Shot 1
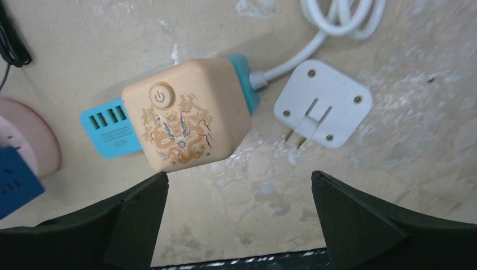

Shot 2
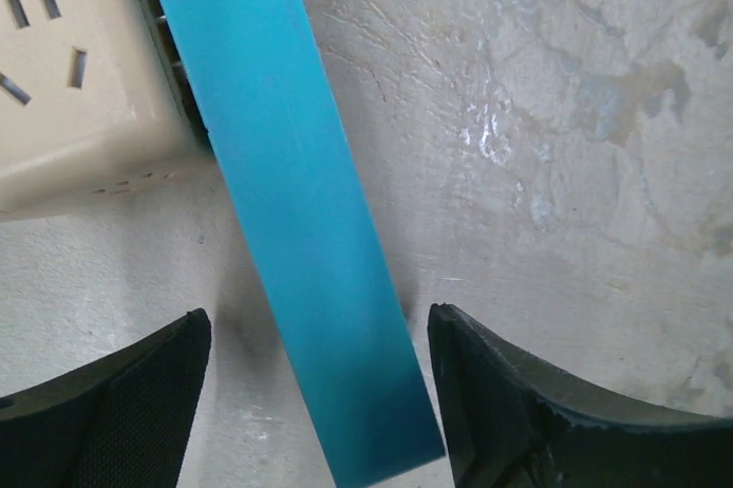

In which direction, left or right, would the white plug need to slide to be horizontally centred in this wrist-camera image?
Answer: Right.
